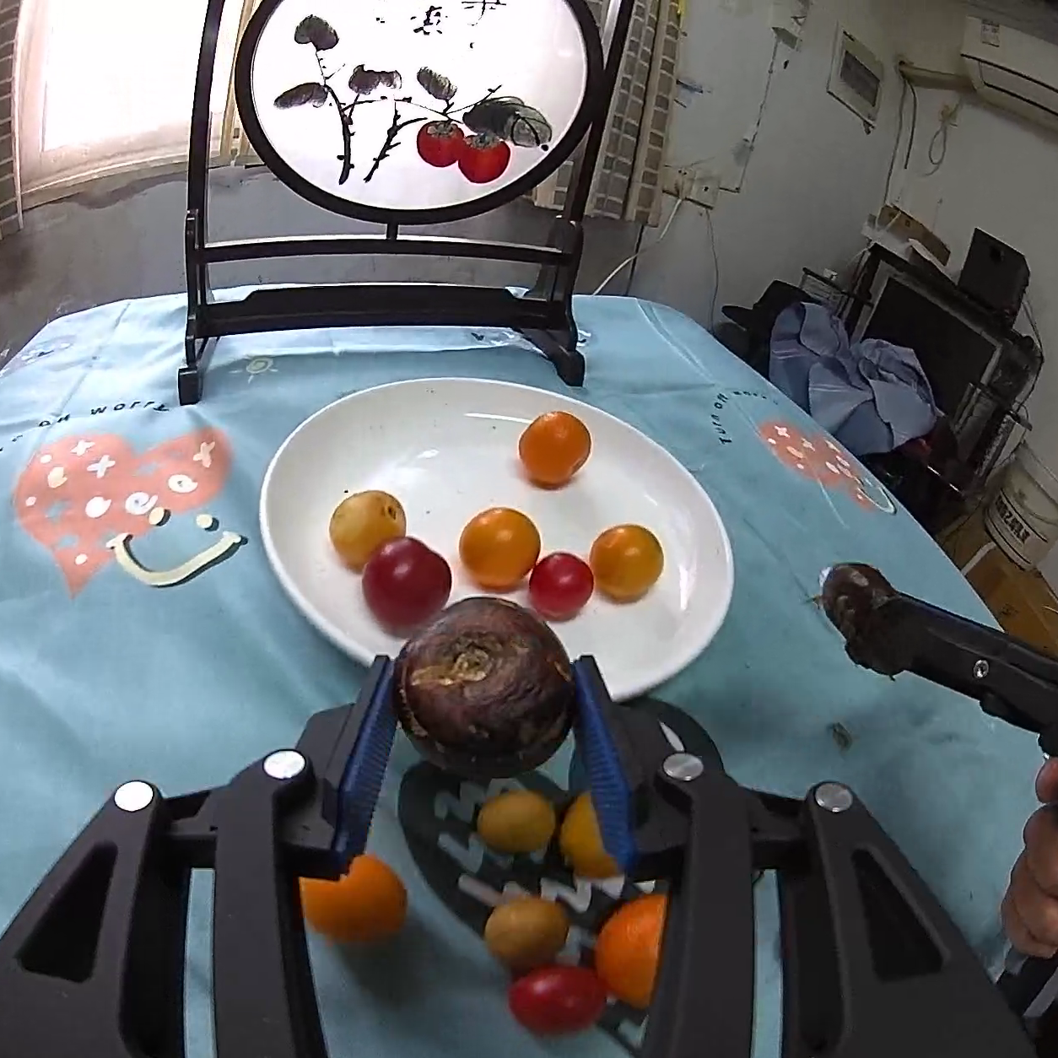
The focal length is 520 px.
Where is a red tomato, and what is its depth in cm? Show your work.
Location: (558, 580)
Edge pixels: (536, 564), (582, 606)
Size in pixels = sqrt((582 - 536)^2 + (606 - 564)^2) = 62 px
Actual size ≈ 2.9 cm
Depth = focal length * actual size / size in pixels = 520 * 2.9 / 62 = 24.3 cm
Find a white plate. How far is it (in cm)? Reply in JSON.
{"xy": [437, 443], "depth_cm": 34.5}
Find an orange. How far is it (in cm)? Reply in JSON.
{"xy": [362, 904], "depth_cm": 12.7}
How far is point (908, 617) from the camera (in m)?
0.110
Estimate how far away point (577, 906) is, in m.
0.156
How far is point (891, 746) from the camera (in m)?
0.213
